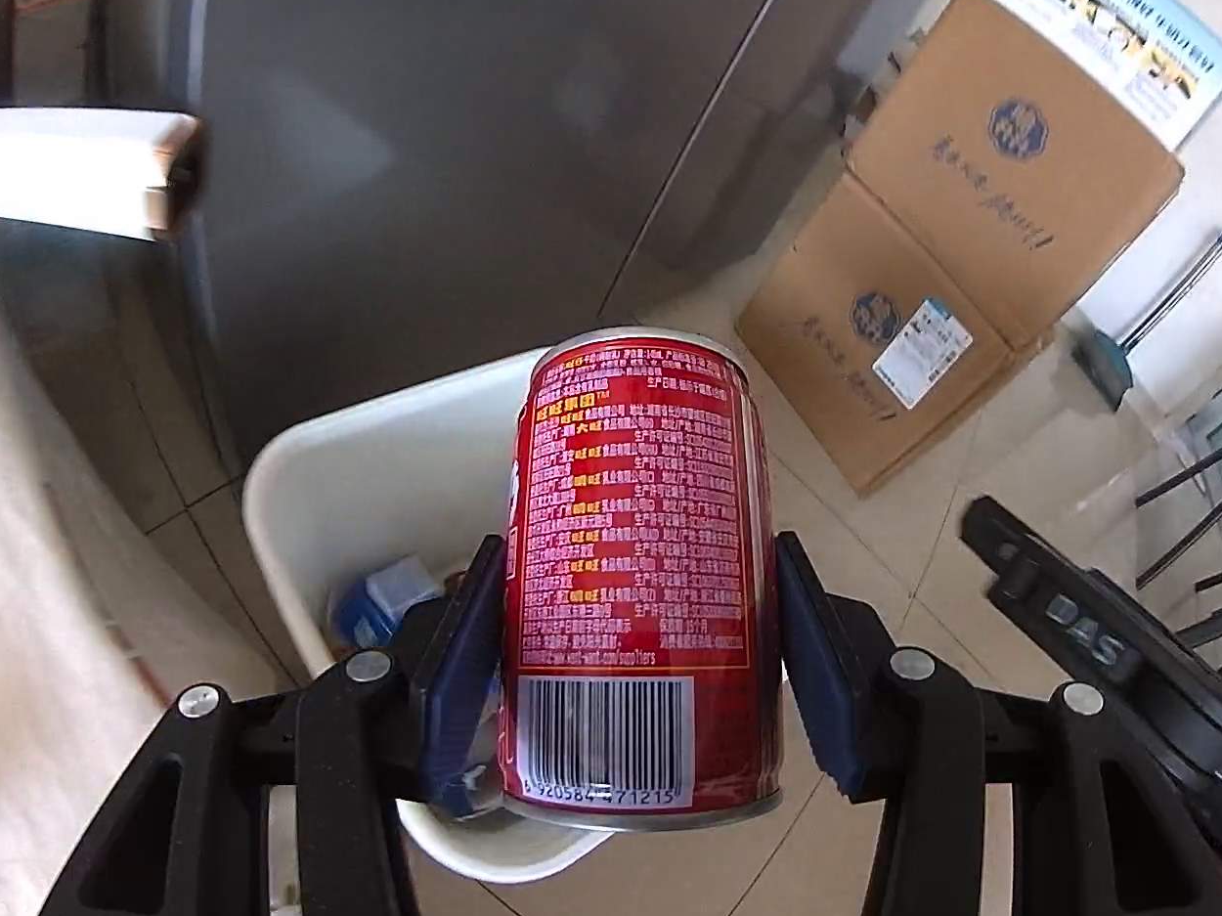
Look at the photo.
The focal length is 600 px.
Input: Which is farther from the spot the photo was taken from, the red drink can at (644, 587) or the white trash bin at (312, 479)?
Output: The white trash bin
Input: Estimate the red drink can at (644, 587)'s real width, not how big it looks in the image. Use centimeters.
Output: 4.7 centimeters
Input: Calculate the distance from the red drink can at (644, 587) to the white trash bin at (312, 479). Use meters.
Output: 0.236 meters
